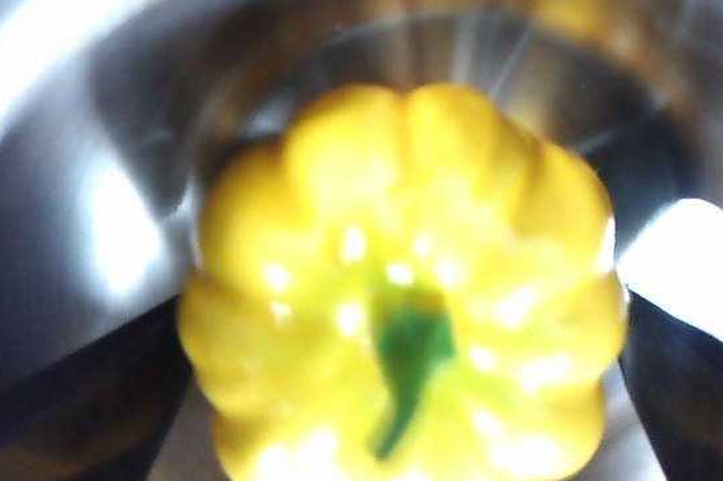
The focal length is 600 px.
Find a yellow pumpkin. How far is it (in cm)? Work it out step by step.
Pixel: (409, 245)
Endpoints: (187, 283), (618, 283)
Size in the image = 618 - 187 = 431 px
True size ≈ 6.7 cm
Depth = focal length · true size / size in the image = 600 · 6.7 / 431 = 9.3 cm
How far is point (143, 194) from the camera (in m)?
0.15
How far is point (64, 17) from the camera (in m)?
0.14
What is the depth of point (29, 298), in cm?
14.9
